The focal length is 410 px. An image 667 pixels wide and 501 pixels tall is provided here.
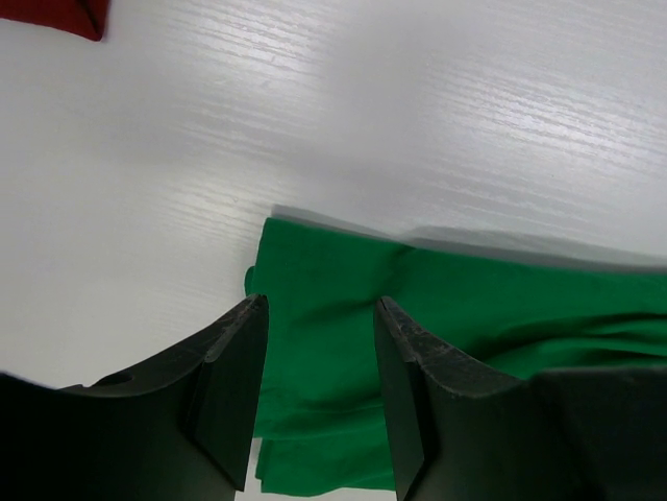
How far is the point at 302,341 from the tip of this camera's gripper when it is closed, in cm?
9.0

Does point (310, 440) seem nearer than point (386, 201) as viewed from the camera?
No

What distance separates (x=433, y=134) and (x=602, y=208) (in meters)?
0.09

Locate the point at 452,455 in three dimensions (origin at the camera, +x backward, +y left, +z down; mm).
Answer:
(-60, -17, 30)

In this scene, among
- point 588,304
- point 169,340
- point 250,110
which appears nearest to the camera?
point 250,110

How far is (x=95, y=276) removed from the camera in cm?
22.8

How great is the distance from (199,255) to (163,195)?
0.04 metres

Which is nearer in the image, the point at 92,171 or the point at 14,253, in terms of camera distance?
the point at 92,171

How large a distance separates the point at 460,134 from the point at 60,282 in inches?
9.07

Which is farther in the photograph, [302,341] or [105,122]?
[302,341]

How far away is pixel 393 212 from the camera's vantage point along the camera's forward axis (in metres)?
0.21

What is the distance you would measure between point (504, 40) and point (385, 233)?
0.331ft

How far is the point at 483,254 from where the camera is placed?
21.4 cm

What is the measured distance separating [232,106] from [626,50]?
17.4cm

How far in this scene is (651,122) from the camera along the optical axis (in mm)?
184

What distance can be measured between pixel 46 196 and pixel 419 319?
20.7 centimetres

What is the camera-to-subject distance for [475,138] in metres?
0.19

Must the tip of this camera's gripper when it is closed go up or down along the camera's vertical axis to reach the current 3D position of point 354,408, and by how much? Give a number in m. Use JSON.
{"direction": "down", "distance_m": 0.078}

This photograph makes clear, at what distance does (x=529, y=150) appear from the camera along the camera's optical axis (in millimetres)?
191

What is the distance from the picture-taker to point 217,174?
20.2cm

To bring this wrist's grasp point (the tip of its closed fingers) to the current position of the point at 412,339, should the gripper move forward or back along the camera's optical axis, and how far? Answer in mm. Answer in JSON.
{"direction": "back", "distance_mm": 51}

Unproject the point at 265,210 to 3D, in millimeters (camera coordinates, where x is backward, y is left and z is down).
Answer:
(-209, 36, -24)

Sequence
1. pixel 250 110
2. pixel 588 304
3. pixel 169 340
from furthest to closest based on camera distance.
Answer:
pixel 169 340
pixel 588 304
pixel 250 110

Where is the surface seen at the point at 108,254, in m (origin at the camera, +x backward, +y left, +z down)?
(-0.222, 0.125, -0.001)

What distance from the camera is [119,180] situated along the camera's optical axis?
8.06 inches

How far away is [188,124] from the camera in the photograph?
193 millimetres

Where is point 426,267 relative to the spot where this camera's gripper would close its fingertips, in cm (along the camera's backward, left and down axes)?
(-6.0, -5.2, -1.0)
